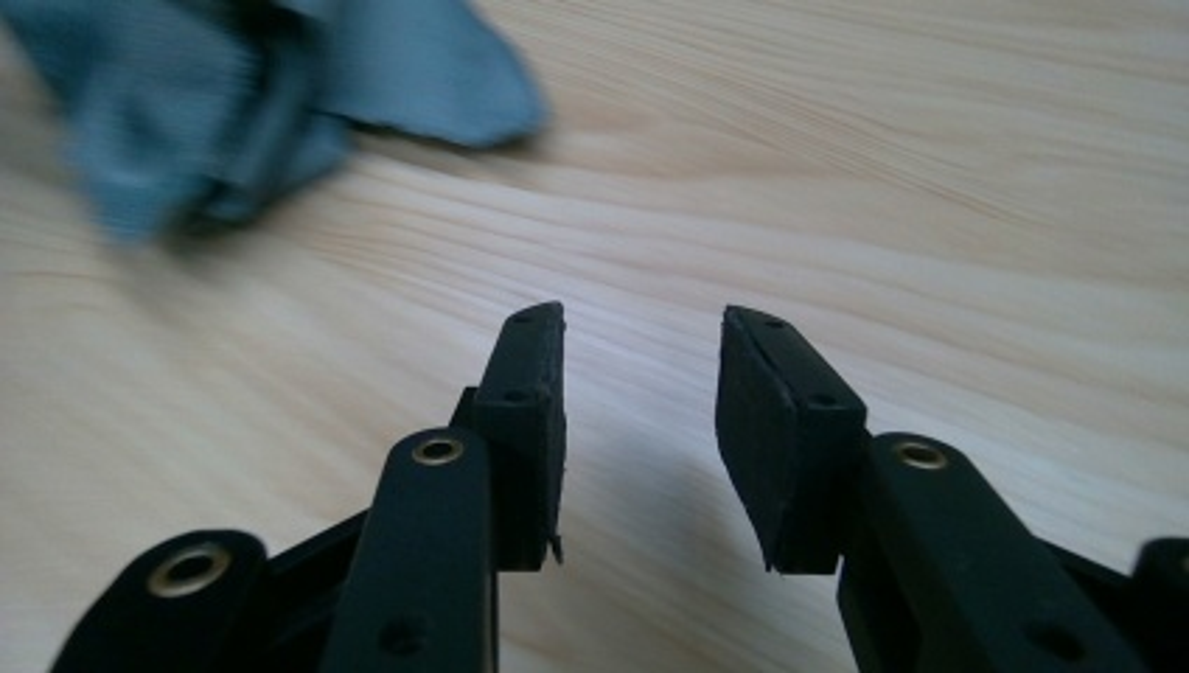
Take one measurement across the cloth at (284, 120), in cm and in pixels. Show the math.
True span ≈ 12.7 cm
Endpoints: (65, 120), (548, 120)
Span in the image = 548 − 65 = 483 px
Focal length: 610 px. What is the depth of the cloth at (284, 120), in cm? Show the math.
Depth = focal length × true span / span in the image = 610 × 12.7 / 483 = 16.0 cm
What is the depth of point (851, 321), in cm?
13.8
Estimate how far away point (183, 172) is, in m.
0.153
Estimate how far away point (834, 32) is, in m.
0.192
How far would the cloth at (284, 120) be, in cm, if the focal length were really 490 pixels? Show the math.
Depth = focal length × true span / span in the image = 490 × 12.7 / 483 = 12.9 cm
